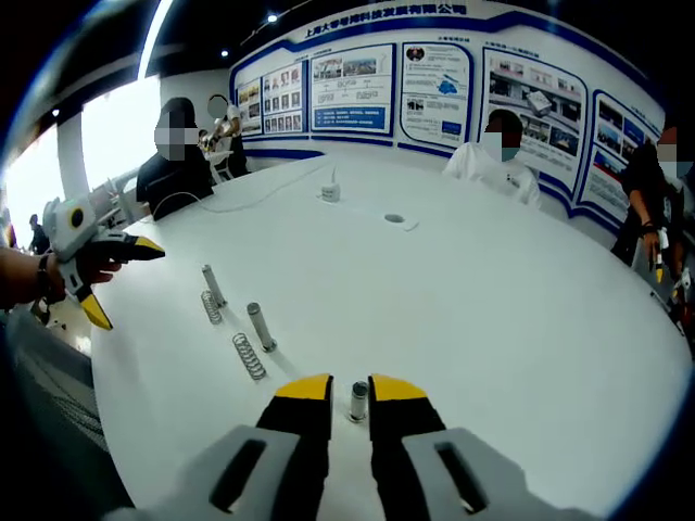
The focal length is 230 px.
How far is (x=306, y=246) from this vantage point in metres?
0.366

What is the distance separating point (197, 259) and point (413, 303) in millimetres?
354

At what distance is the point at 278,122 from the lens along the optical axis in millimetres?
2850

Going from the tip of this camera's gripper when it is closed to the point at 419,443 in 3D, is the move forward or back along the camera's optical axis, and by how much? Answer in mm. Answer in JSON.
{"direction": "back", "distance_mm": 73}

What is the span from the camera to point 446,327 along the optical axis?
237mm

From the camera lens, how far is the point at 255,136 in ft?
11.004

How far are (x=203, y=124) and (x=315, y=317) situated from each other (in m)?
4.795

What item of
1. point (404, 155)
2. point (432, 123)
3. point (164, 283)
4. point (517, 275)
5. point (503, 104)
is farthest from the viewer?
point (404, 155)

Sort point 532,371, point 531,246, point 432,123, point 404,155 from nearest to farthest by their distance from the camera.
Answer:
point 532,371, point 531,246, point 432,123, point 404,155

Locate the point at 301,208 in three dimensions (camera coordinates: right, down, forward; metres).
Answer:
(-0.113, -0.134, 0.496)

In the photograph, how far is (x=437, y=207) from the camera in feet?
1.746

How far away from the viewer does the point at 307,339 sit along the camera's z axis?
0.734 feet

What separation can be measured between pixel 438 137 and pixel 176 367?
2.270m

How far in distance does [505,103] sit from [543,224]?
1497 millimetres

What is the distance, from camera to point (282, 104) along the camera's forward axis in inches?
103.12

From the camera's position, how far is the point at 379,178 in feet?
2.388

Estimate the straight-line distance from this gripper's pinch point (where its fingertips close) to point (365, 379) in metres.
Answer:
0.075

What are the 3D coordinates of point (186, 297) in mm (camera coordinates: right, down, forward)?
(-231, 42, 258)

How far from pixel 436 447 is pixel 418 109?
2330mm

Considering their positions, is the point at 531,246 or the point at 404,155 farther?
the point at 404,155

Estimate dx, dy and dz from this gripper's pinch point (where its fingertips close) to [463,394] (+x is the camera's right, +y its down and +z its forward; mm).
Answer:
(100, 55, 44)

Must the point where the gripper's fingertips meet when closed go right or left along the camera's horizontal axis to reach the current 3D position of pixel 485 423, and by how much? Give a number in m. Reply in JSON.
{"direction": "right", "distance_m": 0.116}

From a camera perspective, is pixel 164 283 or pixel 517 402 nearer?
pixel 517 402

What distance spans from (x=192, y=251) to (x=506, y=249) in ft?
2.021

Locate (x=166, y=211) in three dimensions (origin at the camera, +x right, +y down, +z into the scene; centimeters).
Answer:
(-57.0, -17.7, 52.0)

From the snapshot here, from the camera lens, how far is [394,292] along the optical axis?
0.283 meters
